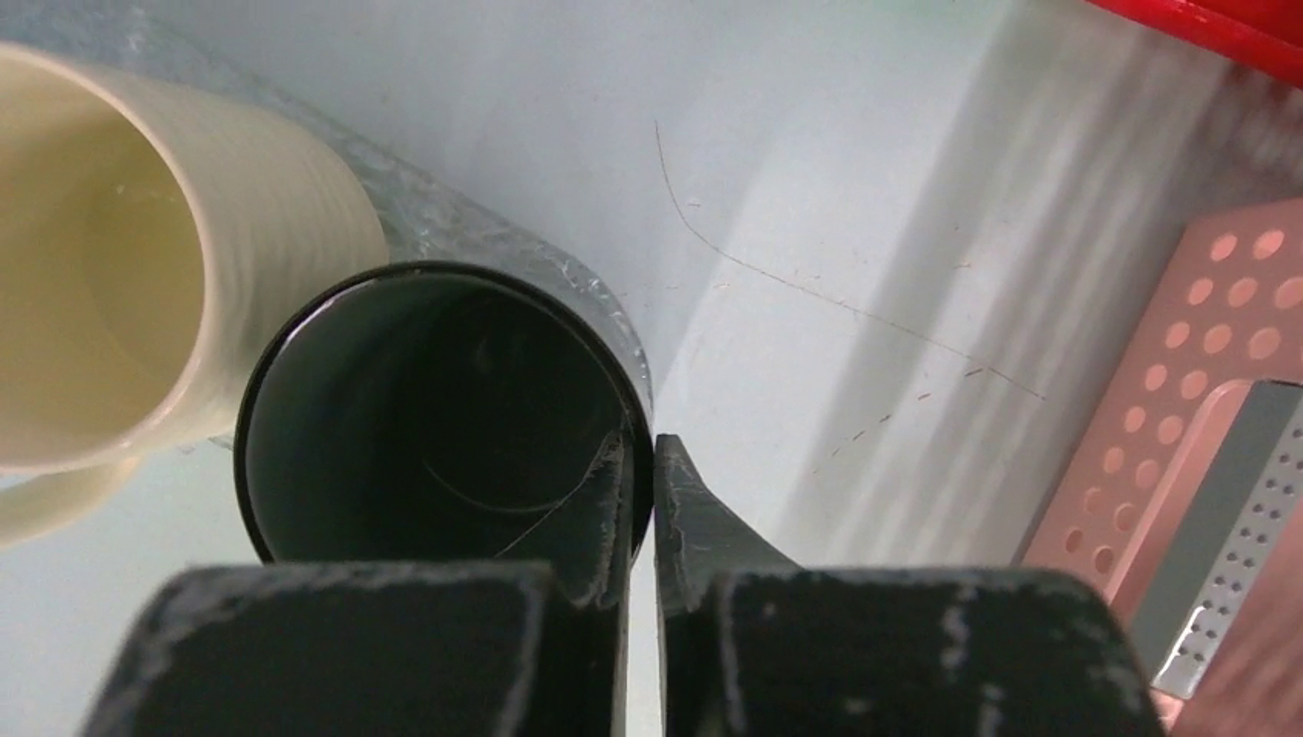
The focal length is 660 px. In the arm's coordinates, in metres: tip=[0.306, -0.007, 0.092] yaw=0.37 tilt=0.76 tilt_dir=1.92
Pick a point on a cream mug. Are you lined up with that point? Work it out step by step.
Cream mug: pixel (151, 260)
Going straight down, the gripper lands at: (647, 401)
Error right in the picture ~ -0.163 m
Error up in the picture ~ 0.048 m
Picture right, in the arm's axes = (cos(yaw), sin(yaw)) = (cos(0.37), sin(0.37)) = (0.932, 0.362)
Picture up, in the arm's axes = (-sin(yaw), cos(yaw)) = (-0.362, 0.932)
Move = error right * picture right + error up * picture up = -0.163 * (0.932, 0.362) + 0.048 * (-0.362, 0.932) = (-0.169, -0.014) m
New position = tip + move = (0.306, -0.007) + (-0.169, -0.014) = (0.137, -0.021) m
Distance to move = sqrt((-0.169)**2 + (-0.014)**2) = 0.170 m
Lined up (within 0.02 m)? 0.170 >= 0.02, so no
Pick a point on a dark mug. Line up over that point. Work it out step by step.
Dark mug: pixel (441, 406)
Going straight down, the gripper lands at: (647, 401)
Error right in the picture ~ -0.063 m
Error up in the picture ~ 0.002 m
Picture right, in the arm's axes = (cos(yaw), sin(yaw)) = (cos(0.37), sin(0.37)) = (0.932, 0.362)
Picture up, in the arm's axes = (-sin(yaw), cos(yaw)) = (-0.362, 0.932)
Move = error right * picture right + error up * picture up = -0.063 * (0.932, 0.362) + 0.002 * (-0.362, 0.932) = (-0.059, -0.021) m
New position = tip + move = (0.306, -0.007) + (-0.059, -0.021) = (0.247, -0.028) m
Distance to move = sqrt((-0.059)**2 + (-0.021)**2) = 0.063 m
Already lined up (within 0.02 m)? 0.063 >= 0.02, so no
